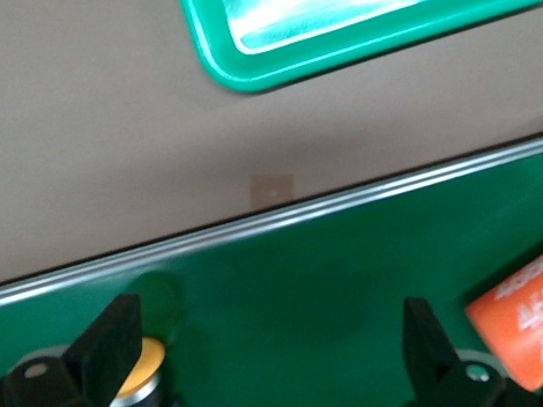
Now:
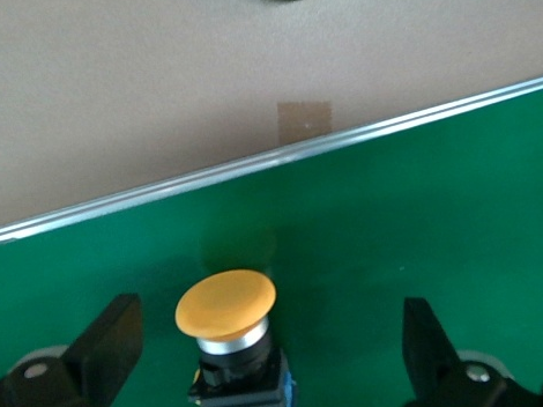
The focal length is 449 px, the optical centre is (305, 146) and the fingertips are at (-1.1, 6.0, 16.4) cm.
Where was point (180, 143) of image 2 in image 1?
[170, 208]
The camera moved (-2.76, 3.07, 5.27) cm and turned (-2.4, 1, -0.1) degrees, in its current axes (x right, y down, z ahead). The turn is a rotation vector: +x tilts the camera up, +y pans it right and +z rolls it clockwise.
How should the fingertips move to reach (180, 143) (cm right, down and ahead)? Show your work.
In image 1: (170, 208)
Lens distortion: small
Corrected for the turn = (170, 208) rotated by (2.4, -1, 0.1) degrees = (162, 189)
Shift in y = 189 - 143 = 46 px
Pixels from centre = 189 - 146 = 43 px
Depth = (focal length * move down - pixels from centre * move ahead) / shift = (449 * 3.07 - 43 * 5.27) / 46 = (1378.43 - 226.61) / 46 = 1151.82 / 46 = 25.0 cm
Right of the camera = (x - centre x) * depth / focal length = (180 - 305) * 25.0 / 449 = -7.0 cm
Down from the camera = (y - centre y) * depth / focal length = (143 - 146) * 25.0 / 449 = -0.2 cm
Offset = (right, down, depth) - fingertips = (-7.0, -0.2, 25.0) - (-1.1, 6.0, 16.4) = (-5.9, -6.2, 8.6) cm
Between the fingers? no
